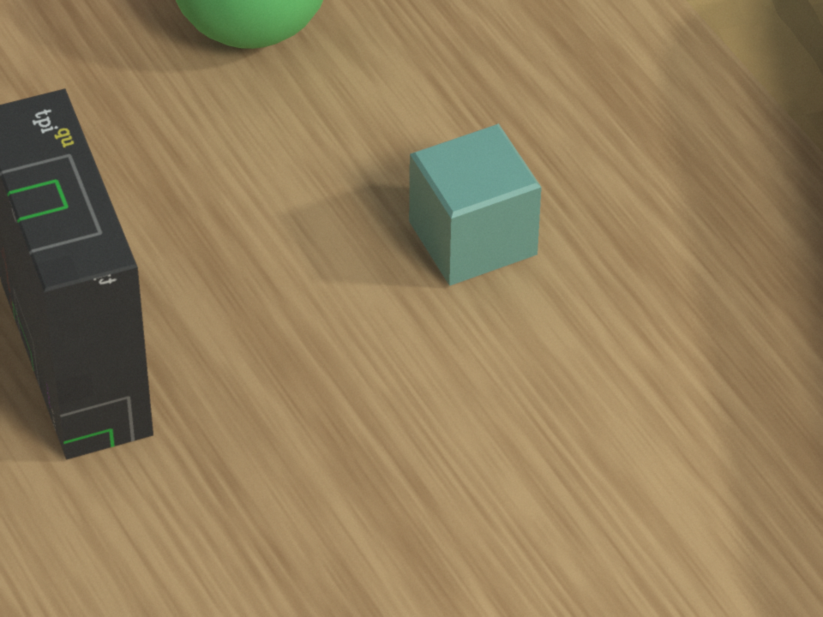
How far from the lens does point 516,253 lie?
1020 millimetres

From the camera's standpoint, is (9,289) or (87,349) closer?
(87,349)

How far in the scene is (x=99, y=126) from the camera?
106.4 centimetres

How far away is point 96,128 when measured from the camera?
1.064 metres

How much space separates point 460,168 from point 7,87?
17.6 cm

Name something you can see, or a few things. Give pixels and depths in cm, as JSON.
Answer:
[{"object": "block", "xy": [474, 204], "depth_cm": 99.3}]

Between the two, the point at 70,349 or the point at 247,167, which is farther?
the point at 247,167

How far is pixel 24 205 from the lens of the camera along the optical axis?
0.928m

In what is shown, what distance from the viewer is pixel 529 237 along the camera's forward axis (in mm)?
1017

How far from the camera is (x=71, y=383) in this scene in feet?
3.093

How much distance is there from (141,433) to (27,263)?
76mm

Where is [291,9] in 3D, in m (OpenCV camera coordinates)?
(-0.041, -0.103, 1.058)

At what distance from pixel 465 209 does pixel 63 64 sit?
175 mm

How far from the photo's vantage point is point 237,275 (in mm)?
1021

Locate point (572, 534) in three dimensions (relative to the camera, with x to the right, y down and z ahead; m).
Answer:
(0.050, 0.070, 0.953)

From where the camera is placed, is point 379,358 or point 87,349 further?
point 379,358

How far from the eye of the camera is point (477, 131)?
1.014 metres
